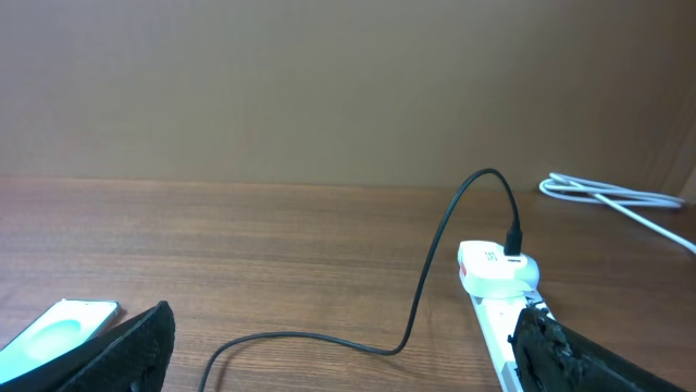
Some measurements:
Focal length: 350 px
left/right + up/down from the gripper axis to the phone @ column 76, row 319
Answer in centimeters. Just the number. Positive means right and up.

-25.6, -17.5

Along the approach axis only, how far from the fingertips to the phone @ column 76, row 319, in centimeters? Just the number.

18.0

